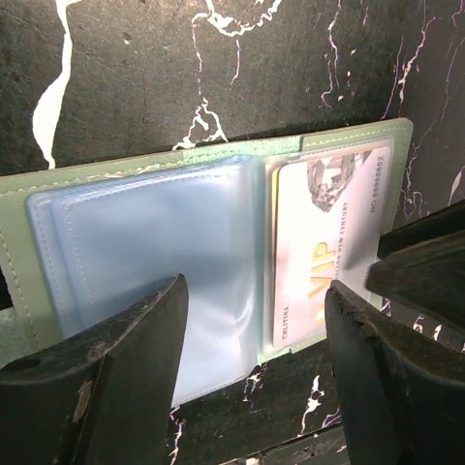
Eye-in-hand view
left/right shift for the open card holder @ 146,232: 0.034 m to the left.
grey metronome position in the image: Not in frame.
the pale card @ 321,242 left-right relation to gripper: Right.
